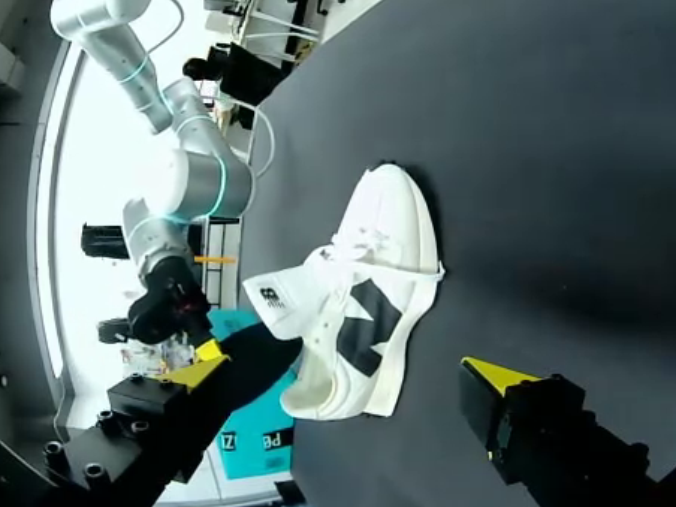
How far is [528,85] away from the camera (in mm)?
201

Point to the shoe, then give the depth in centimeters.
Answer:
(373, 289), 29.0 centimeters

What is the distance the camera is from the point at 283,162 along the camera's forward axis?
2.351 feet

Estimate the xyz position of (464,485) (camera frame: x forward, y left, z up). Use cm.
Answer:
(23.1, -12.2, -23.0)

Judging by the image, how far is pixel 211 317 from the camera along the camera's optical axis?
81.4cm

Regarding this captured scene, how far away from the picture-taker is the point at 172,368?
10.470 feet

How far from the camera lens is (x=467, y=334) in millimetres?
258

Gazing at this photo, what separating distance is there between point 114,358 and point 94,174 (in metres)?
2.058

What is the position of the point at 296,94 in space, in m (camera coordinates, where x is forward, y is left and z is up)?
(0.681, 0.100, 0.376)

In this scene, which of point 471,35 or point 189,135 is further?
point 189,135

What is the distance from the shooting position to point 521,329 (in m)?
0.211

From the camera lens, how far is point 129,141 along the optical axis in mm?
2549

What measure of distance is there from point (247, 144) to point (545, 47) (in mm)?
3172

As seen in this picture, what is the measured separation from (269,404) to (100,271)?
124.65 inches

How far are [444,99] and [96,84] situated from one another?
3.667 meters

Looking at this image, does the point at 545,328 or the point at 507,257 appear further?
the point at 507,257

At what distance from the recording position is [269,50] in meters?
2.957

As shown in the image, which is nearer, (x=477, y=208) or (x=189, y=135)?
(x=477, y=208)
